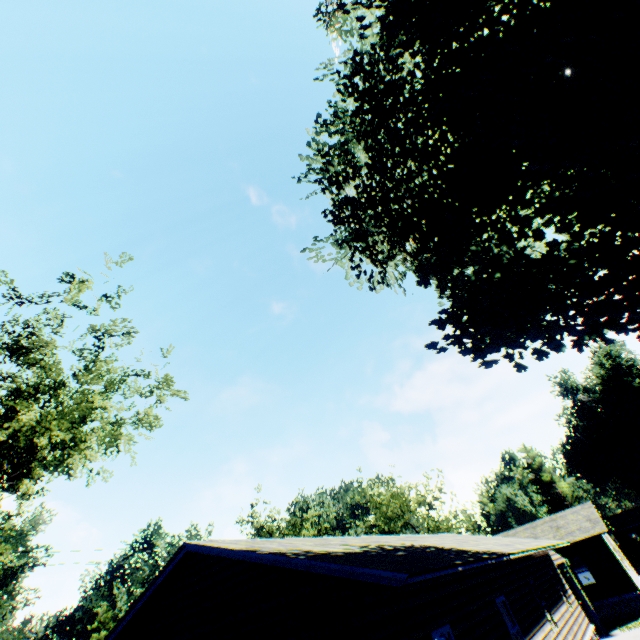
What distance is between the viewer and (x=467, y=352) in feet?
31.0

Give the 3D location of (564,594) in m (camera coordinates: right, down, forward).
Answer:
(12.68, 14.23, 16.59)

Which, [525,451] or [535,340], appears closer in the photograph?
[535,340]

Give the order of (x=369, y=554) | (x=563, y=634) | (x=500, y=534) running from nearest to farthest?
(x=369, y=554)
(x=563, y=634)
(x=500, y=534)

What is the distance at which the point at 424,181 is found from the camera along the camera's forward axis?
1312 cm

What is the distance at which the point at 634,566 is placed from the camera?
42.5m

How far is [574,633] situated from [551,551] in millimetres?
6746

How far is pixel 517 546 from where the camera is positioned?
12.5 metres

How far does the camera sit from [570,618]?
589 inches

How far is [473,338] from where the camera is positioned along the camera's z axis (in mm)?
11578

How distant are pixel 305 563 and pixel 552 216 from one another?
16.3 m

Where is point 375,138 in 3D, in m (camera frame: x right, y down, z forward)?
(2.06, -6.75, 11.90)

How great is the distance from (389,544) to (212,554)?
19.7ft

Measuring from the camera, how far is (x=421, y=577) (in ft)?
18.6

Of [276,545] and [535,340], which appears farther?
[276,545]

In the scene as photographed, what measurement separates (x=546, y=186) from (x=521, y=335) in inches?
418

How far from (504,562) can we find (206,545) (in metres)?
11.7

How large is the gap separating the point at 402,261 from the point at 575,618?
19.4 metres

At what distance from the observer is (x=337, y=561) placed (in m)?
6.29

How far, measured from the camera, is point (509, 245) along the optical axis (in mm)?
10234

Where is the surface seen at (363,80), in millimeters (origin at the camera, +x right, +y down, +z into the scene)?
(1950, -10735, 14344)

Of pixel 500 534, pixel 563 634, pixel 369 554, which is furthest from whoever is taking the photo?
pixel 500 534

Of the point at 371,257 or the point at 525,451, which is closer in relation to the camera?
the point at 371,257
